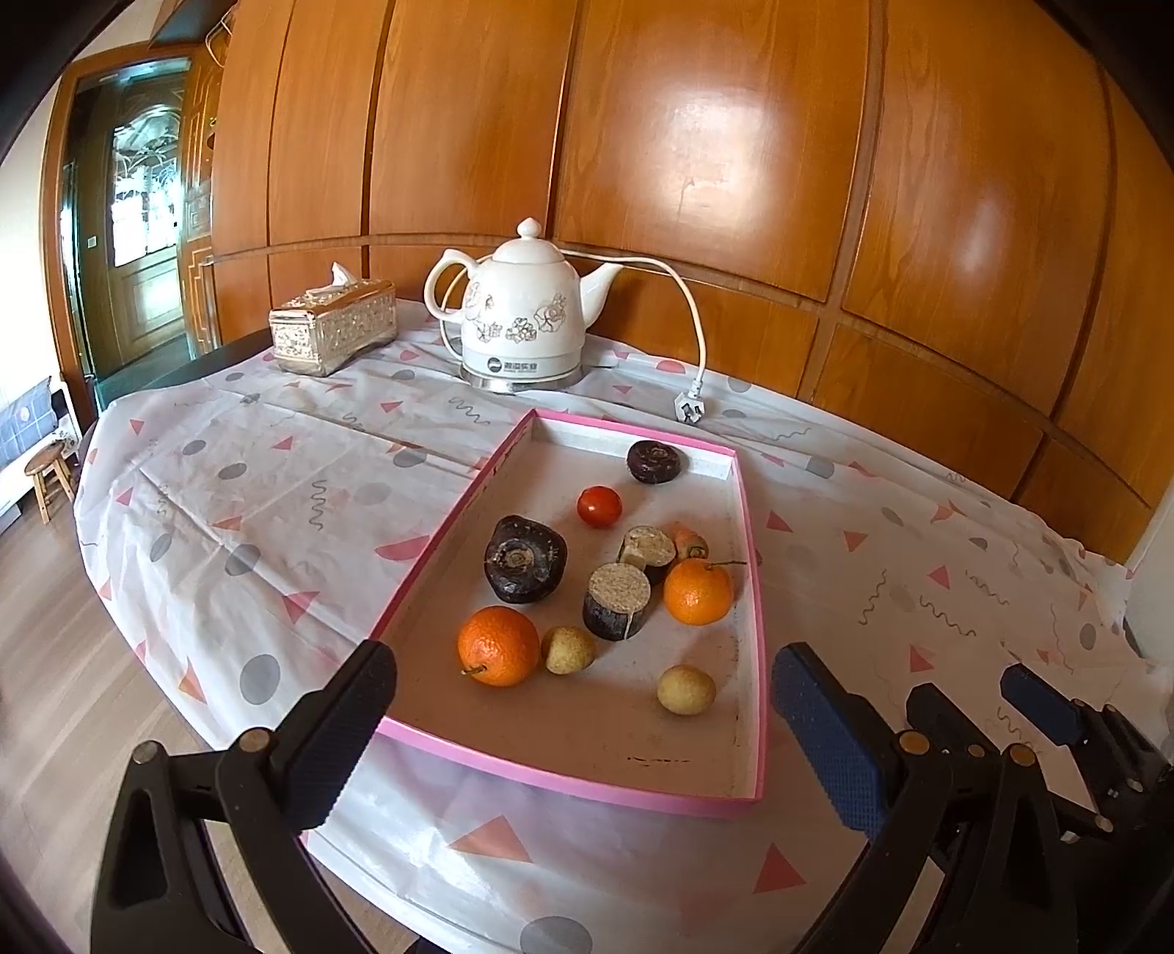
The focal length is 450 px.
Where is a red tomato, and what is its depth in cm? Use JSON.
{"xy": [601, 505], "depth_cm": 30.2}
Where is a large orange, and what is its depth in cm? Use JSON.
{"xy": [499, 650], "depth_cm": 19.0}
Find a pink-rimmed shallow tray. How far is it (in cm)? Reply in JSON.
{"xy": [593, 733], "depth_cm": 19.4}
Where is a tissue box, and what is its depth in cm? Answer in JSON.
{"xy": [332, 323], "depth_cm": 48.4}
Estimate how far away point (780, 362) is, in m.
0.51
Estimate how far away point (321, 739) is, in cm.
6.7
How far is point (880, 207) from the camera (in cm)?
34.6
